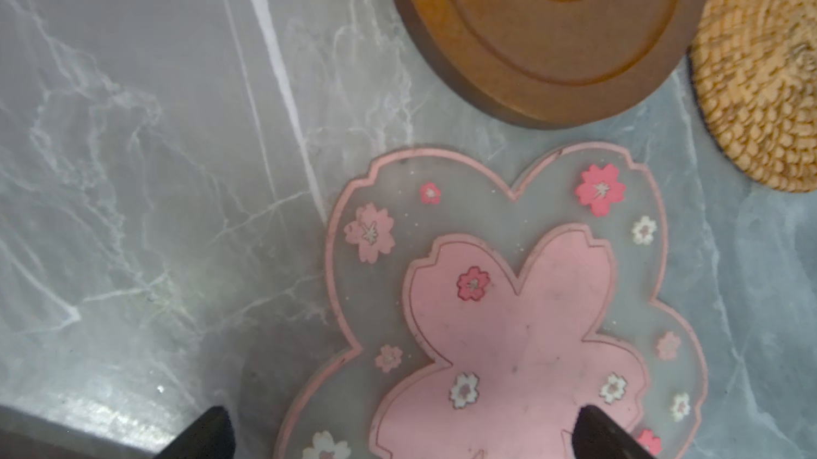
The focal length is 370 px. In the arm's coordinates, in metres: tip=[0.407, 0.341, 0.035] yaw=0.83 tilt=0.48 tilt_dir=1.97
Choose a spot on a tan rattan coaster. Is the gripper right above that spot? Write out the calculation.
Tan rattan coaster: pixel (797, 50)
Spot straight below the gripper: (385, 387)
Offset right in the image: about 0.161 m
Offset up in the image: about 0.108 m
Image right, in the arm's axes = (cos(yaw), sin(yaw)) = (cos(0.83), sin(0.83)) = (0.675, 0.738)
Image up, in the arm's axes = (-sin(yaw), cos(yaw)) = (-0.738, 0.675)
Move = offset right * image right + offset up * image up = 0.161 * (0.675, 0.738) + 0.108 * (-0.738, 0.675) = (0.029, 0.192) m
Goal = tip + move = (0.407, 0.341) + (0.029, 0.192) = (0.436, 0.533) m
Distance to move = sqrt(0.029^2 + 0.192^2) = 0.194 m
Lined up (within 0.02 m)? 0.194 >= 0.02, so no
